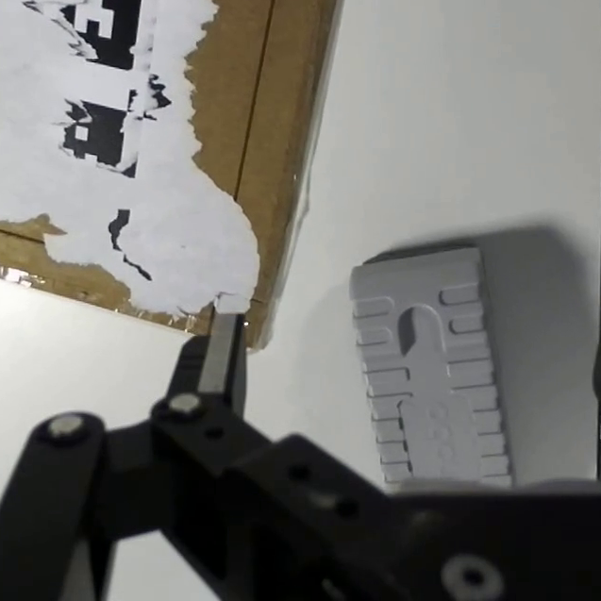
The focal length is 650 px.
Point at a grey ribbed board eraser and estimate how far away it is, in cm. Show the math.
Location: (415, 292)
Opposite edges: (367, 382), (494, 364)
Apparent size = √((494 − 367)² + (382 − 364)²) = 128 px
True size ≈ 5.0 cm
Distance from the camera = focal length × true size / apparent size = 650 × 5.0 / 128 = 25.4 cm
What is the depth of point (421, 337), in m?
0.258
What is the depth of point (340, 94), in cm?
28.7
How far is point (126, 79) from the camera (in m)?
0.298
